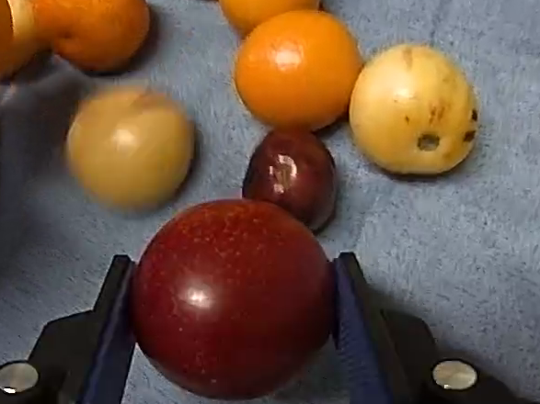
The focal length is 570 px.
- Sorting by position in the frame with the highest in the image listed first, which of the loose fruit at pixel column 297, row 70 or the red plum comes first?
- The loose fruit
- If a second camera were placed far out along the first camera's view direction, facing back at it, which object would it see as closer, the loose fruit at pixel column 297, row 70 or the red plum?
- The loose fruit
